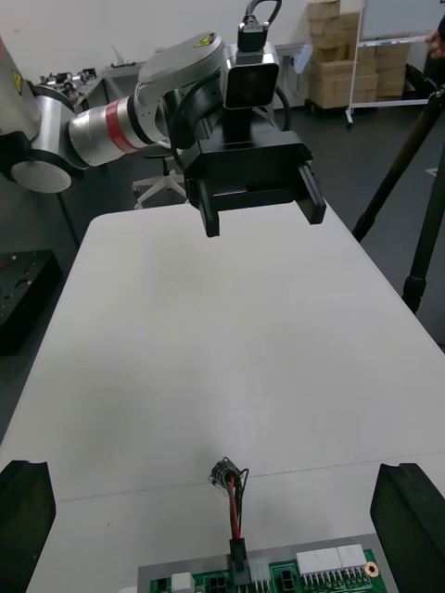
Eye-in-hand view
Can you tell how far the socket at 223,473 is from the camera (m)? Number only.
0.406
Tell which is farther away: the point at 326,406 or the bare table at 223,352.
bare table at 223,352
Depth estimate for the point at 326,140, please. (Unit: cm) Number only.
374.4
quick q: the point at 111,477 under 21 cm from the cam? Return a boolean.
False
